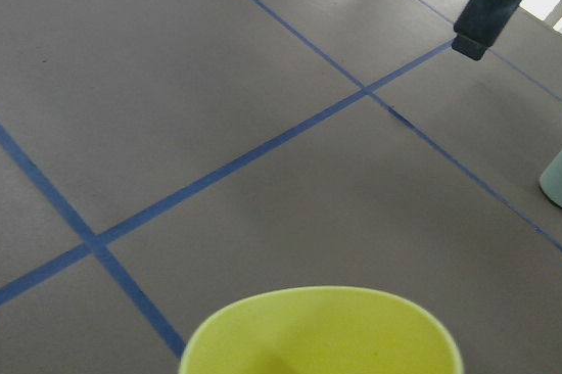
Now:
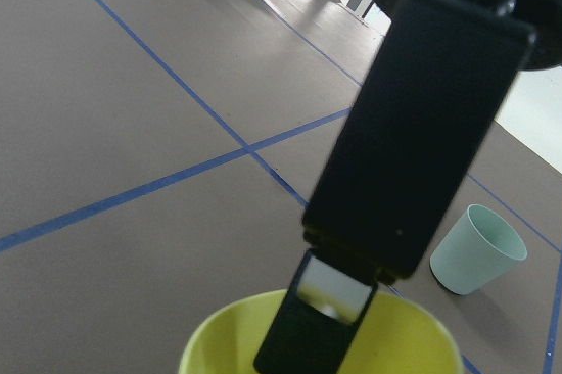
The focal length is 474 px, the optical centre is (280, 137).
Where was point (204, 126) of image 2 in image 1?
[325, 72]
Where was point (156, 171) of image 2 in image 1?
[299, 114]
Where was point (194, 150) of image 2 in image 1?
[323, 95]
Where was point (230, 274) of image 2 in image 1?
[377, 197]
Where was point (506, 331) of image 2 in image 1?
out of view
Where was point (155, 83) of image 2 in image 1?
[276, 36]
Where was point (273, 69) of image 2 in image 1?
[368, 13]
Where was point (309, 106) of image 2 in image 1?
[407, 46]
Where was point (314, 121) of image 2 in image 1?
[414, 59]
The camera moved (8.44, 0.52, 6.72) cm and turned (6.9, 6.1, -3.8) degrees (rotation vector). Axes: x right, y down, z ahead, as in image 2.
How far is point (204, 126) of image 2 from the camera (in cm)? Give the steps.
In image 1: (325, 72)
Lens distortion: small
Without the rotation = (325, 72) rotated by (-6.9, -6.1, 3.8) degrees = (276, 131)
Parallax in x = 276 - 204 = 72 px
Pixels from centre = 276 - 280 = -4 px
Depth = (focal length * move right - pixels from centre * move ahead) / parallax = (474 * 8.44 - (-4) * 6.72) / 72 = (4000.56 - (-26.88)) / 72 = 4027.44 / 72 = 55.9 cm
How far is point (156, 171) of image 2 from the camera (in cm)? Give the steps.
In image 1: (299, 114)
Lens distortion: small
Without the rotation = (299, 114) rotated by (-6.9, -6.1, 3.8) degrees = (248, 171)
Parallax in x = 248 - 156 = 92 px
Pixels from centre = 248 - 280 = -32 px
Depth = (focal length * move right - pixels from centre * move ahead) / parallax = (474 * 8.44 - (-32) * 6.72) / 92 = (4000.56 - (-215.04)) / 92 = 4215.6 / 92 = 45.8 cm
